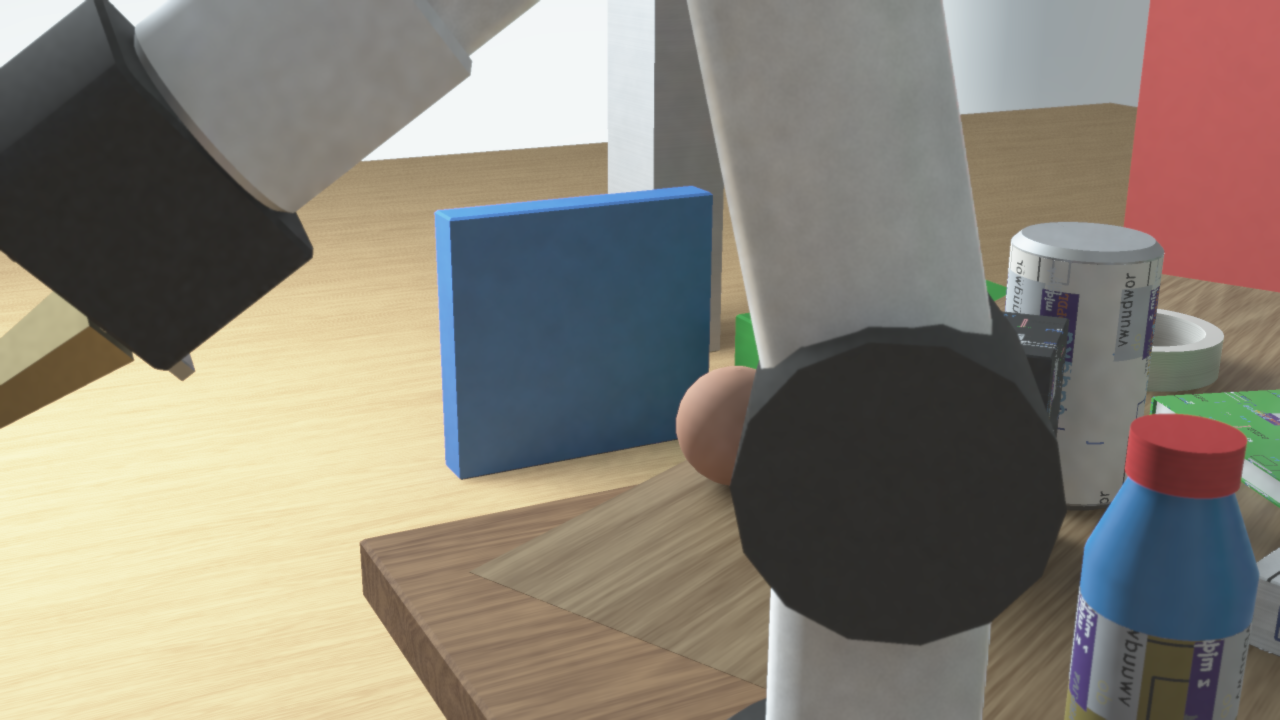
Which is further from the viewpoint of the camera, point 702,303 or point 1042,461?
point 702,303

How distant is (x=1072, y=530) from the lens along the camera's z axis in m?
0.61

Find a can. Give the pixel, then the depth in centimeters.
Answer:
[1099,340], 60.2 centimeters

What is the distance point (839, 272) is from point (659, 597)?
0.881 feet

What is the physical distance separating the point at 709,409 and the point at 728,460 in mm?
25

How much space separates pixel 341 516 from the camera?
6.883 feet

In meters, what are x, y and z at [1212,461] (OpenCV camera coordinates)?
(0.151, 0.027, 0.364)

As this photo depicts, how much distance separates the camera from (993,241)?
12.602 feet

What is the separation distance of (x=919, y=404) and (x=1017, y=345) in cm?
6.5

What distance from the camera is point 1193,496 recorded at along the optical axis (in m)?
0.37

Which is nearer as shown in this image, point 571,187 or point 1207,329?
point 1207,329

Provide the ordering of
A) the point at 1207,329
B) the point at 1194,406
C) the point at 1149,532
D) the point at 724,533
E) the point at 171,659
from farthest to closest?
the point at 171,659, the point at 1207,329, the point at 1194,406, the point at 724,533, the point at 1149,532

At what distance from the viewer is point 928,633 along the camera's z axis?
32.2 centimetres

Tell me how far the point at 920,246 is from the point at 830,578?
0.261 feet

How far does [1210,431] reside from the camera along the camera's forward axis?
1.240ft

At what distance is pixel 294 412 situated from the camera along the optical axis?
8.286 feet

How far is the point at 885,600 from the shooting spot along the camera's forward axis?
0.32m

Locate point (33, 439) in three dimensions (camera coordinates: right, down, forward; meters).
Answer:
(-1.054, 0.138, 2.393)
